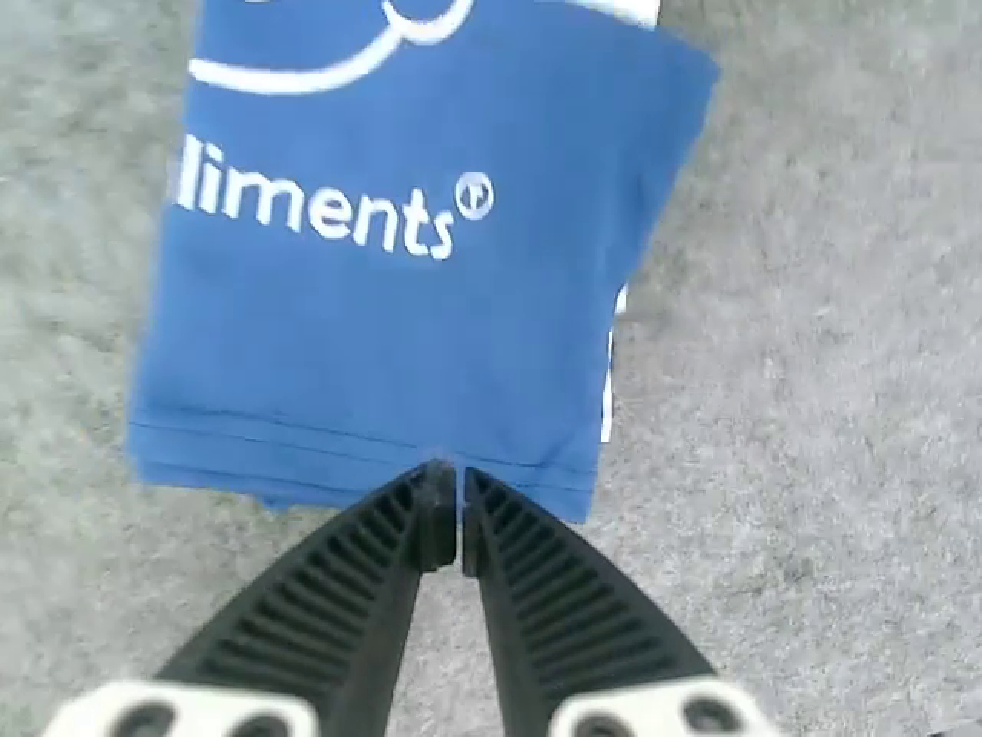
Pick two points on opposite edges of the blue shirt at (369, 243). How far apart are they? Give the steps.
Actual size ≈ 13.4 cm
Opposite edges: (166, 209), (620, 286)
Size in pixels = √((620 - 166)² + (286 - 209)²) = 460 px
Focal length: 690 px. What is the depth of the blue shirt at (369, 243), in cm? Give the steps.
Depth = focal length × actual size / size in pixels = 690 × 13.4 / 460 = 20.1 cm
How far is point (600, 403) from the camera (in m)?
0.223
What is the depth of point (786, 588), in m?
0.296
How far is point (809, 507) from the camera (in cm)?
29.1
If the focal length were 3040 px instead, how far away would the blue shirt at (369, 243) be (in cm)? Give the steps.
Depth = focal length × actual size / size in pixels = 3040 × 13.4 / 460 = 88.6 cm
